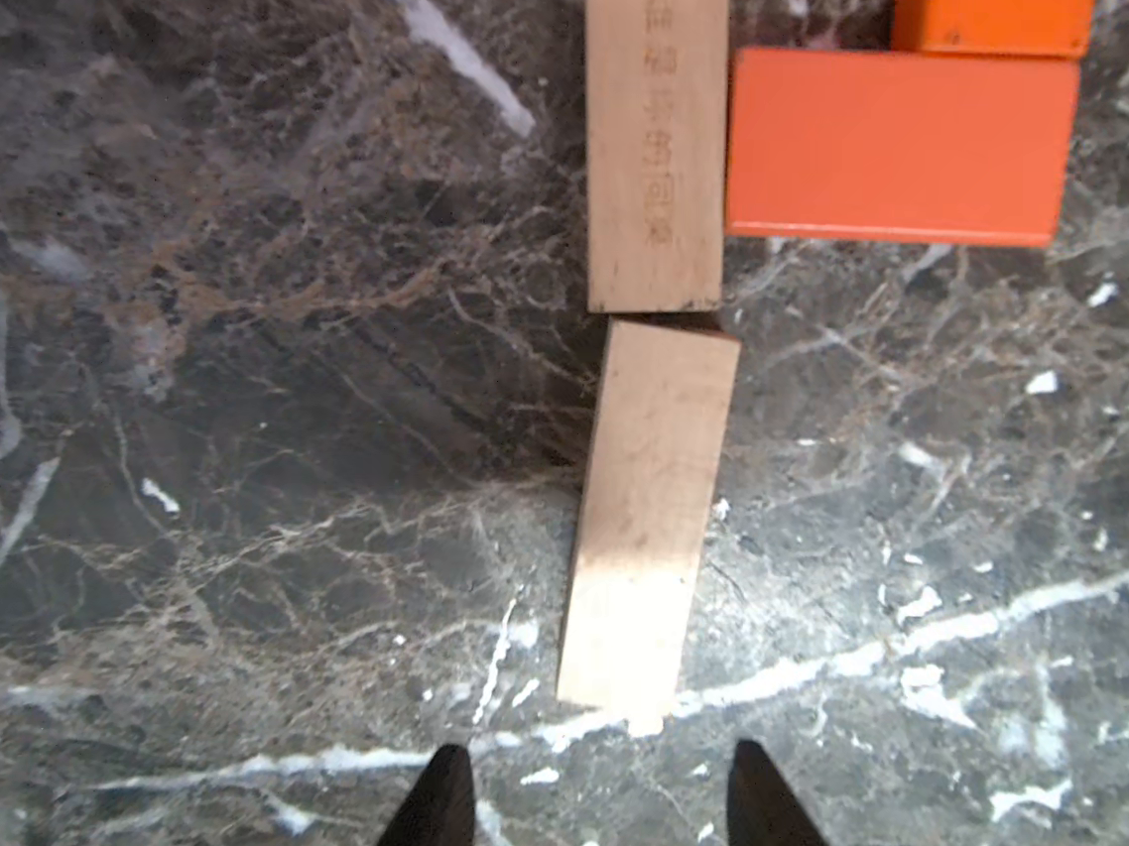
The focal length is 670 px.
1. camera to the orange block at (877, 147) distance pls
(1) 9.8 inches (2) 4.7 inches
2
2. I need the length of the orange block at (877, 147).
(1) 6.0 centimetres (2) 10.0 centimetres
1
